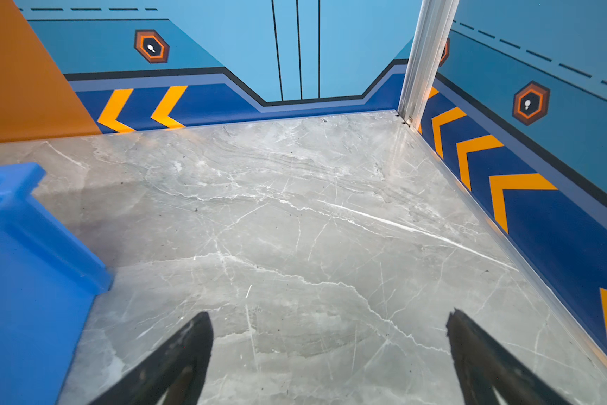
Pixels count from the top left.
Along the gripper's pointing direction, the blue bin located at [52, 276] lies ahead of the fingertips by 6.9cm.
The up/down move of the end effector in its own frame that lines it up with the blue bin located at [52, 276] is 4.6cm down.
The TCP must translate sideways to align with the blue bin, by 20.3cm to the left.
